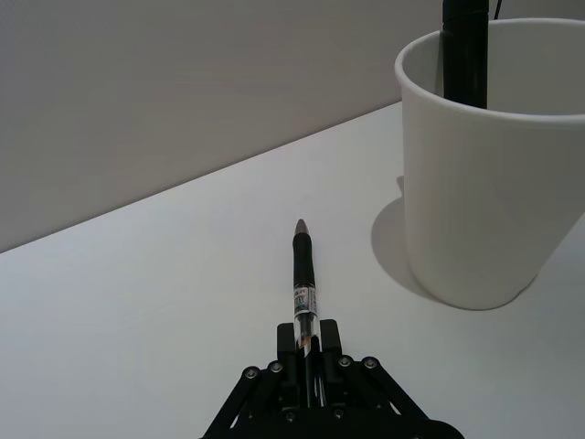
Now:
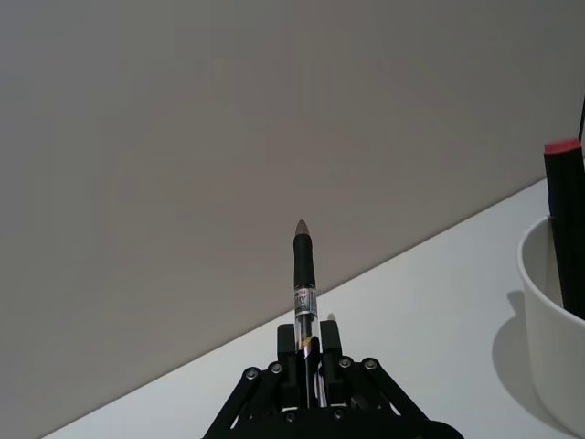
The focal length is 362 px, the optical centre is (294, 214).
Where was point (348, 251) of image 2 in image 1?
[230, 129]
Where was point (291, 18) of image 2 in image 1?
out of view
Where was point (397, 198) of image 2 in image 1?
[290, 69]
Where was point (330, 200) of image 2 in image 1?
[204, 52]
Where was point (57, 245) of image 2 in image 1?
out of view
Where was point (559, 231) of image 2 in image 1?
[450, 42]
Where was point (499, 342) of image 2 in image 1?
[380, 222]
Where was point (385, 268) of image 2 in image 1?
[272, 154]
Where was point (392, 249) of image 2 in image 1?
[283, 135]
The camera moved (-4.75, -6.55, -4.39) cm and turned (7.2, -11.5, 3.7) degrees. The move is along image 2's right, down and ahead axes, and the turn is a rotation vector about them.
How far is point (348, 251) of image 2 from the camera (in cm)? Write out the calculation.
In image 1: (230, 129)
Lens distortion: small
Corrected for the turn = (230, 129) rotated by (-7.2, 11.5, -3.7) degrees = (300, 179)
Parallax in y = 179 - 251 = -72 px
Pixels from centre = 179 - 214 = -35 px
Depth = (focal length × move down - pixels from centre × move ahead) / parallax = (362 × (-6.55) - (-35) × (-4.39)) / (-72) = (-2371.1 - 153.65) / (-72) = -2524.75 / (-72) = 35.1 cm
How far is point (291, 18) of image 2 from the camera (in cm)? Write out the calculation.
In image 1: out of view, so can't triangulate
Depth by eye ≈ 23.5 cm
